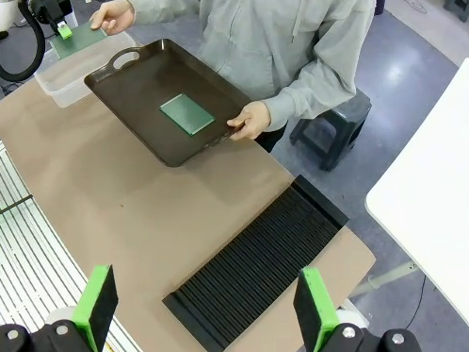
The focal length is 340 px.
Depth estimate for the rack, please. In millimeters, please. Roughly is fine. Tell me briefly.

Measured from the camera, the rack is 786mm away.

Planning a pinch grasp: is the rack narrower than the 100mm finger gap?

no

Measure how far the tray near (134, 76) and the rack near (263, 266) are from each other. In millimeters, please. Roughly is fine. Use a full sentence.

The direct distance between the tray and the rack works out to 591mm.

